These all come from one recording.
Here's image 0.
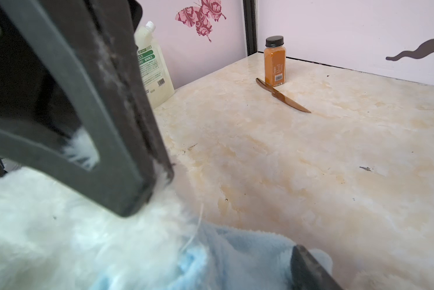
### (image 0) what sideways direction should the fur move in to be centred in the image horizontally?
right

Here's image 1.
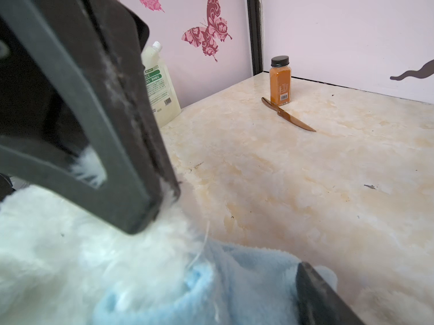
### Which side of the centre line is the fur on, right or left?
left

